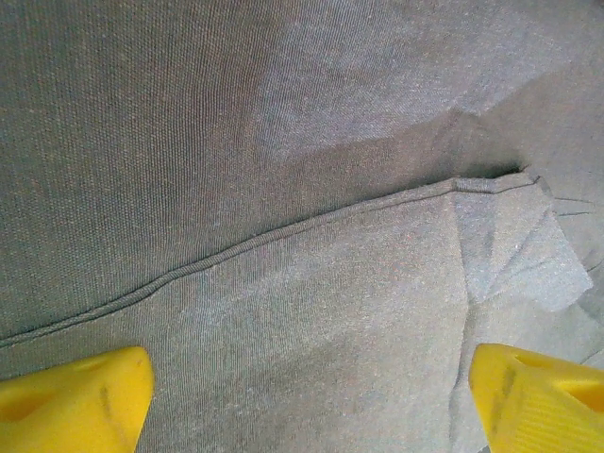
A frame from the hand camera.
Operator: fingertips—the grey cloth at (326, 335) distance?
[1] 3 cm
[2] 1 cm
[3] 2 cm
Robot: [1]
